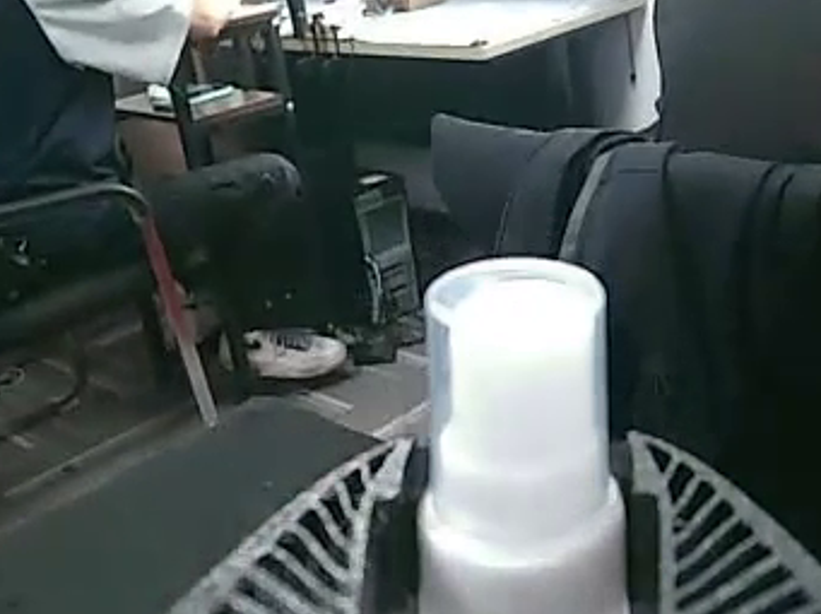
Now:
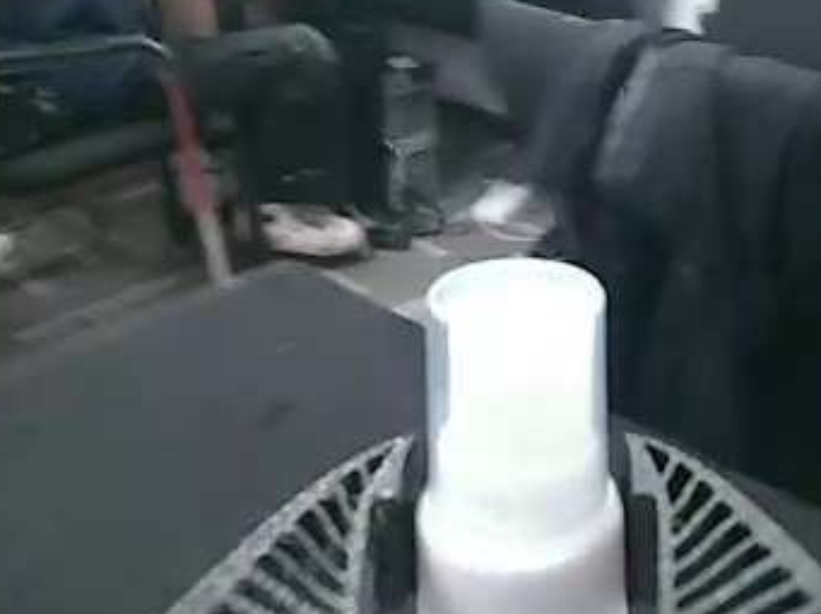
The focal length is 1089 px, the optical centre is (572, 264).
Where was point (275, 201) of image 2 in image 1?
[257, 328]
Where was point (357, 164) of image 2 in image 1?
[335, 283]
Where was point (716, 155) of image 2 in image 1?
[674, 248]
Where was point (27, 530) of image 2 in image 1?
out of view
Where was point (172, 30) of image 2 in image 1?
[142, 172]
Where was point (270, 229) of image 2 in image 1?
[255, 357]
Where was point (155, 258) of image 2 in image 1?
[141, 399]
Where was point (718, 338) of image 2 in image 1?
[698, 426]
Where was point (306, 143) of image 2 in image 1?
[283, 268]
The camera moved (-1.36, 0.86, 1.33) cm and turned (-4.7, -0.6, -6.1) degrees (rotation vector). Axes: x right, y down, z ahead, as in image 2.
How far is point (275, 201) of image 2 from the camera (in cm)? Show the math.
Same point in image 1: (257, 328)
Lens distortion: small
Without the rotation = (257, 328) rotated by (4.7, 0.6, 6.1) degrees = (269, 206)
Shift in x = 269 - 275 = -6 px, too small to triangulate
Estimated depth: about 206.9 cm
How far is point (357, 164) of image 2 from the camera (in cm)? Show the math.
Same point in image 1: (335, 283)
Lens distortion: small
Without the rotation = (335, 283) rotated by (4.7, 0.6, 6.1) degrees = (350, 169)
Shift in x = 350 - 357 = -7 px, too small to triangulate
Estimated depth: about 222.1 cm
